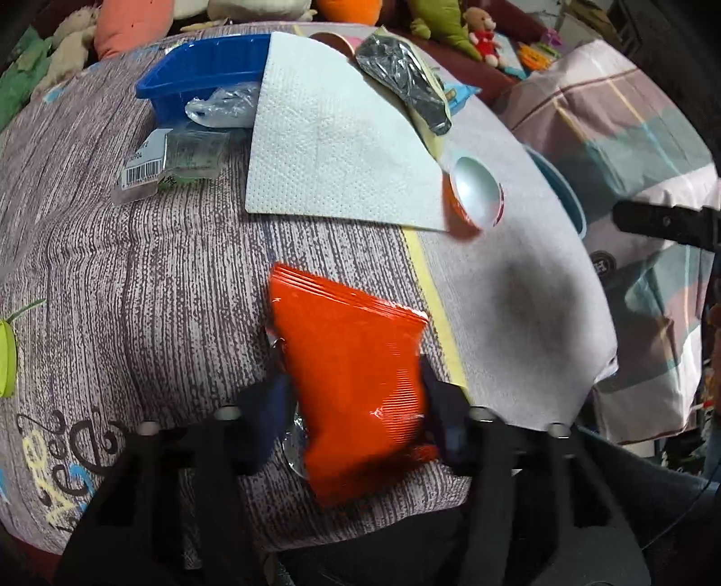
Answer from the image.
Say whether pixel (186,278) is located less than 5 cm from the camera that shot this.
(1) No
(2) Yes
1

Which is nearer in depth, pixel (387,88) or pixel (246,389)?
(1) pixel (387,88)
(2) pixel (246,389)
2

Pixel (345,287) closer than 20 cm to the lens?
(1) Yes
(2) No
1

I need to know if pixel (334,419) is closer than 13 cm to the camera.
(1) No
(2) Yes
2

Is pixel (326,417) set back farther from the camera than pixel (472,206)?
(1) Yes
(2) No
2

